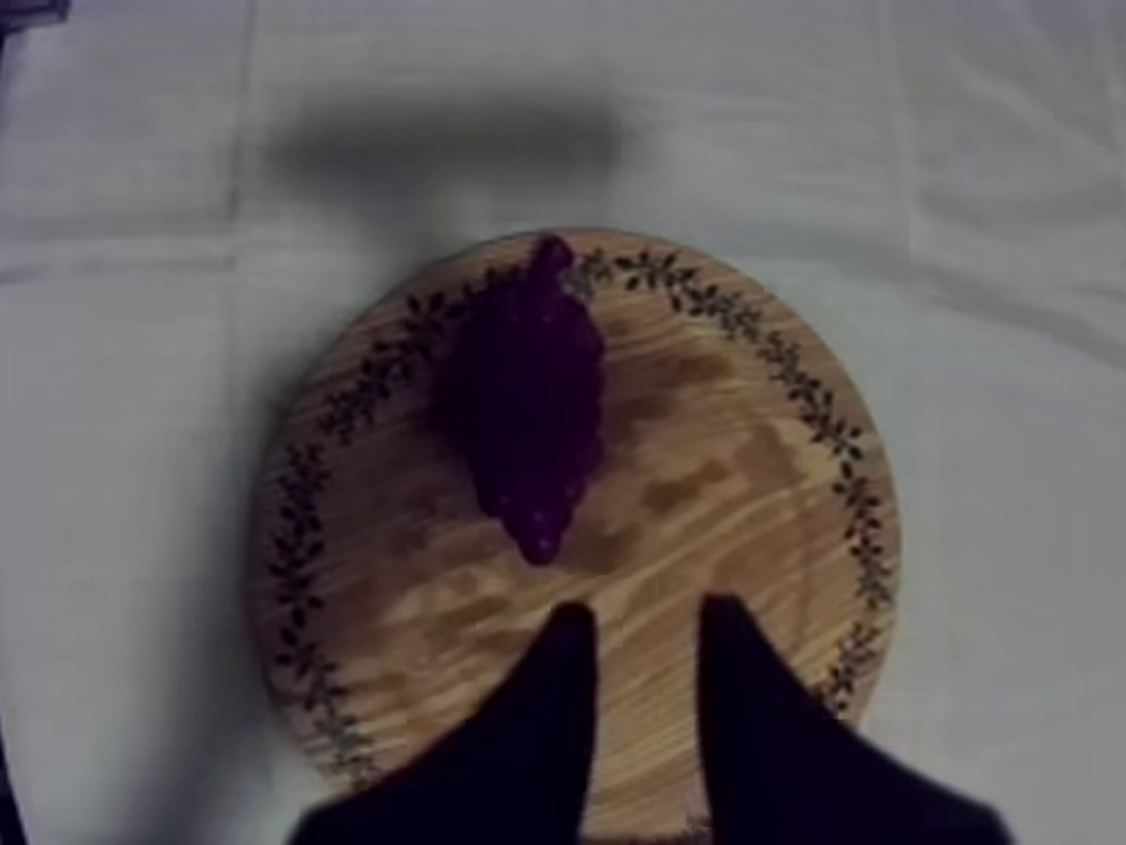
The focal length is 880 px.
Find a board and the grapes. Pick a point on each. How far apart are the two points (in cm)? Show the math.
Board: at (736, 518), depth ≈ 40.7 cm
Grapes: at (529, 416), depth ≈ 32.8 cm
Offset in the image plane ≈ 9.5 cm
Depth offset = 40.7 - 32.8 = 7.9 cm
Total distance = √(offset in the image plane² + depth offset²) = √(9.5² + 7.9²) = 12.4 cm
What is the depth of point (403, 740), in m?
0.35
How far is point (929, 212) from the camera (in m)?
0.45
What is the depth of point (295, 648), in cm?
33.4
